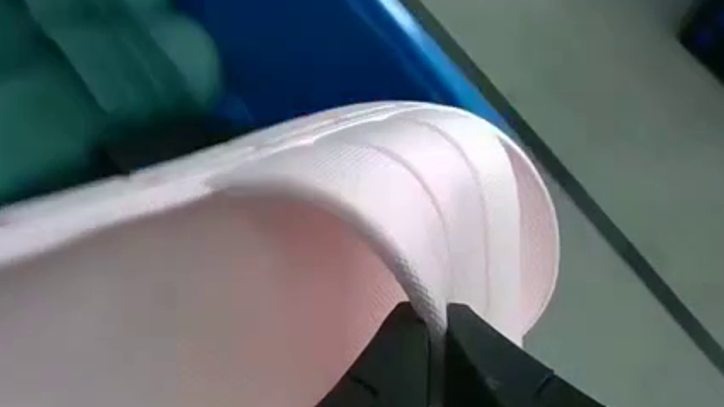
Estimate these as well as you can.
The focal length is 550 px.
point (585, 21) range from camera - 7 ft
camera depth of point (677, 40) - 8 ft
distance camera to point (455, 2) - 7 ft
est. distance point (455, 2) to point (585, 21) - 2 ft
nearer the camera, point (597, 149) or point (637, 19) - point (597, 149)
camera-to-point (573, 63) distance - 7 ft
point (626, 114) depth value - 7 ft
